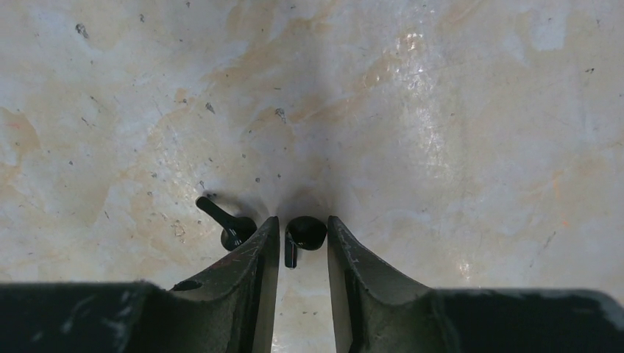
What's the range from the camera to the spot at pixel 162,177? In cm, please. 14.6 cm
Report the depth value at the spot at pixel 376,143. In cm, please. 13.5 cm
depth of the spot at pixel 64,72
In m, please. 0.130 m
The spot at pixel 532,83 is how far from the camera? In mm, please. 123 mm
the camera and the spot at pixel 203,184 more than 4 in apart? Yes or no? Yes
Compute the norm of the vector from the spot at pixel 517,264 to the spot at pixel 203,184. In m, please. 0.156 m
